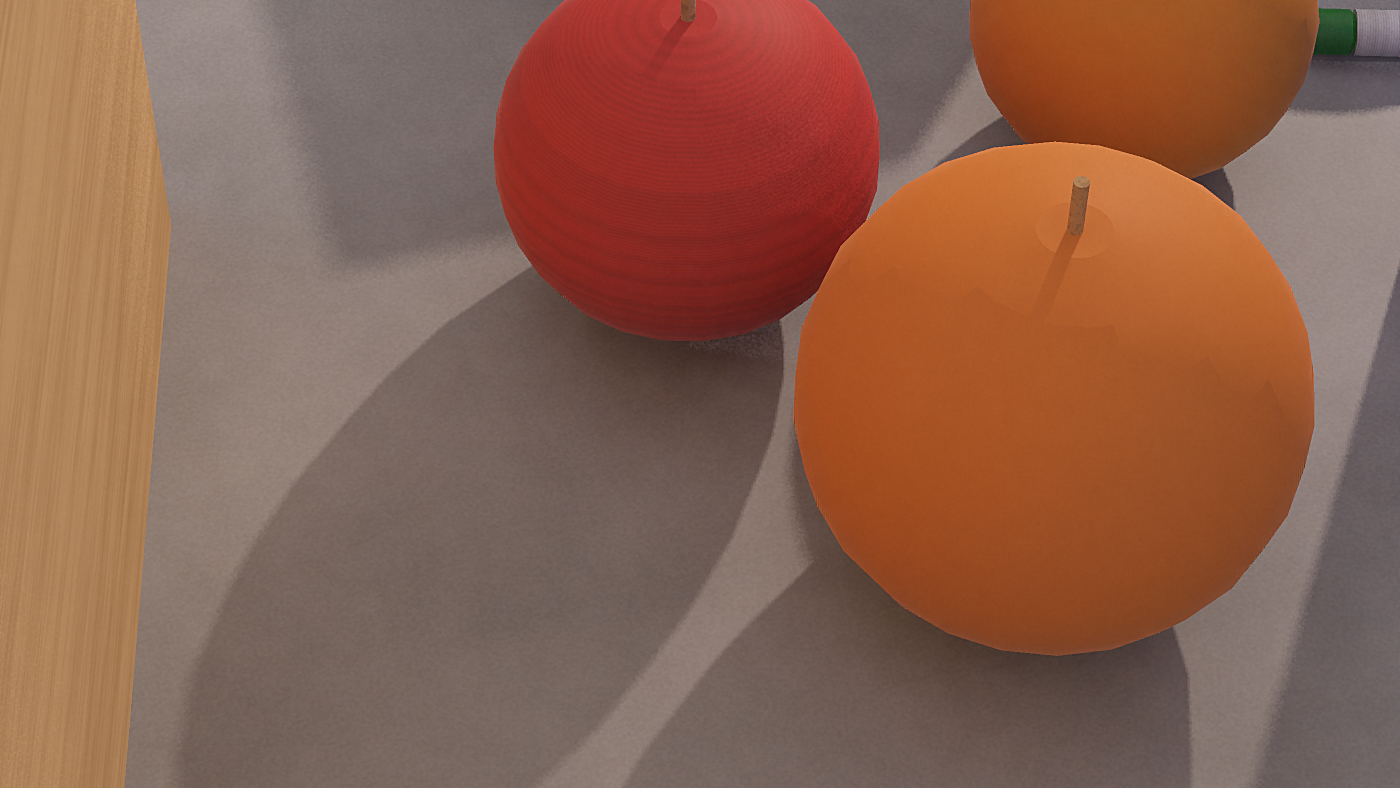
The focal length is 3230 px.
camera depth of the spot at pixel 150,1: 635 millimeters
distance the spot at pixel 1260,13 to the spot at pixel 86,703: 237 millimeters
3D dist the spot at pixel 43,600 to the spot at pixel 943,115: 237 millimeters
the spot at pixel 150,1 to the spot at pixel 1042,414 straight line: 238 millimeters
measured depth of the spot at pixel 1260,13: 566 millimeters
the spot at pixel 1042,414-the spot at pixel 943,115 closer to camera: the spot at pixel 1042,414
